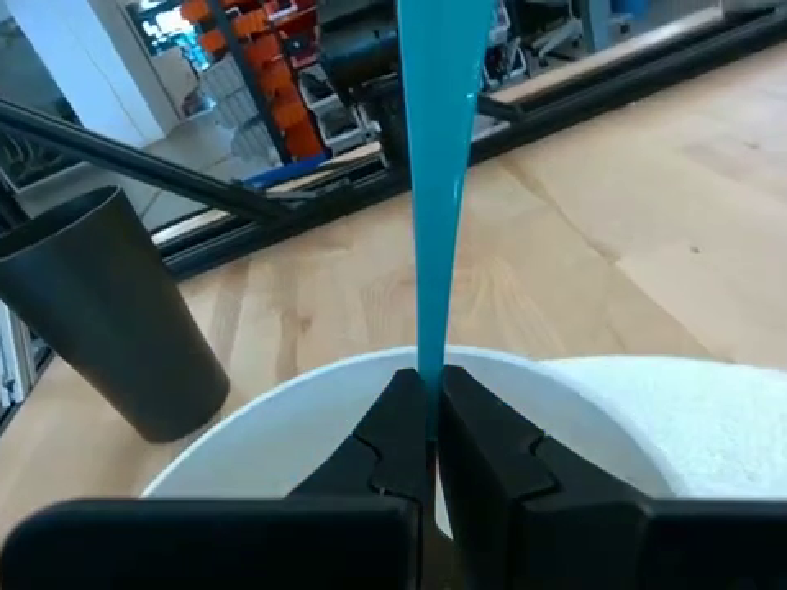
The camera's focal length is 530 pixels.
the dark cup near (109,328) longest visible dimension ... 14 cm
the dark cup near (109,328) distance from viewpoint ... 25 cm
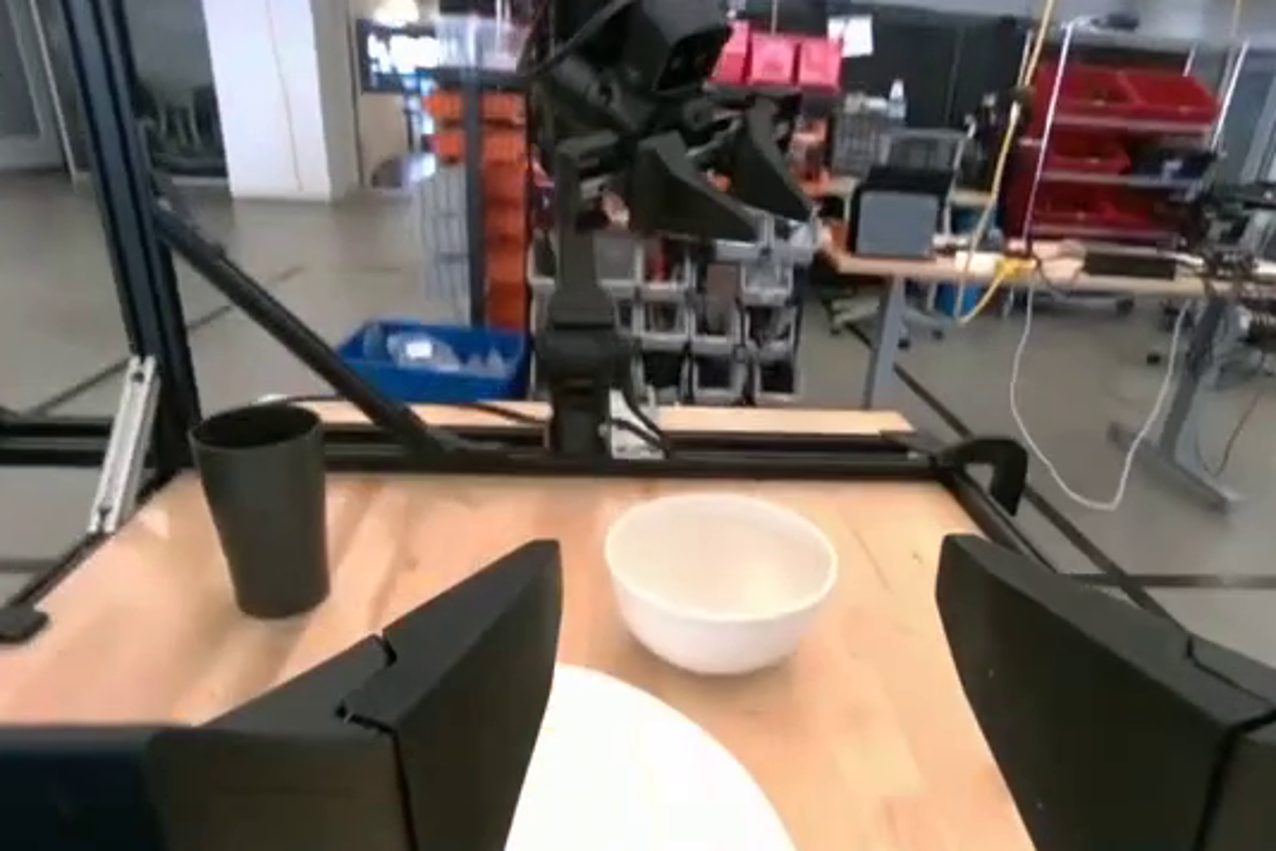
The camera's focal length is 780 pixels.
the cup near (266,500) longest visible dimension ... 14 cm
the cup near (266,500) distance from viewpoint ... 47 cm
